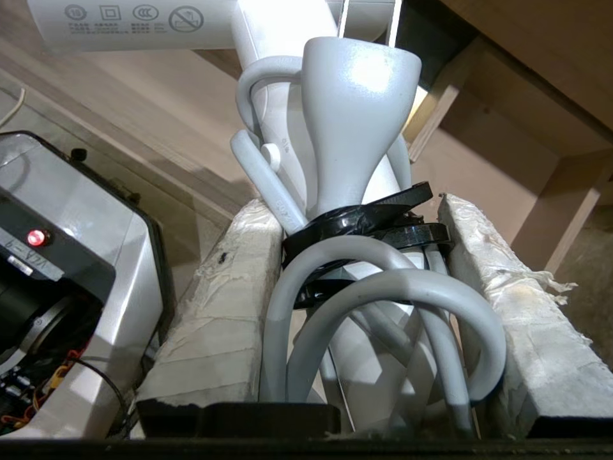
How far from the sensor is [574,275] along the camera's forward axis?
26.31 inches

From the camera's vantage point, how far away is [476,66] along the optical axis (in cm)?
58.4

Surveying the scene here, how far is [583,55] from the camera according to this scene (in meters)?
0.43

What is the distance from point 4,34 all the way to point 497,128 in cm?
76.4

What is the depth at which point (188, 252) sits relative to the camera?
2.857 ft

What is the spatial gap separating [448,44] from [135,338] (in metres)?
0.71

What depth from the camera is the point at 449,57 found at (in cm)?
69.7

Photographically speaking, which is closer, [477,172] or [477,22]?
[477,22]

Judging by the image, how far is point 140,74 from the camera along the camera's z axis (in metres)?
0.63

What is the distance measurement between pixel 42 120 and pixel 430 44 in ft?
2.51

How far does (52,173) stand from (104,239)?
12.3 centimetres

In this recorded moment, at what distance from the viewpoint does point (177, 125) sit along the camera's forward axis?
631 mm

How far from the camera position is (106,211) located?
2.065ft

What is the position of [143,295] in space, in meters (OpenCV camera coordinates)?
(-0.248, 0.100, 0.641)

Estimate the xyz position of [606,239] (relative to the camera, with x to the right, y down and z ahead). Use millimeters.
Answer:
(493, 15, 645)

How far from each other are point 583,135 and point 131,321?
2.388 ft

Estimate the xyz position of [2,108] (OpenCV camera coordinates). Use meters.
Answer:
(-0.603, -0.242, 0.844)

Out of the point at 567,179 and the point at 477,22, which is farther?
the point at 567,179

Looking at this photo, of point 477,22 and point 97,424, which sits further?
point 97,424

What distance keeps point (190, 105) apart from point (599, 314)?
26.78 inches

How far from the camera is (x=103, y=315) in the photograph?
2.057 ft
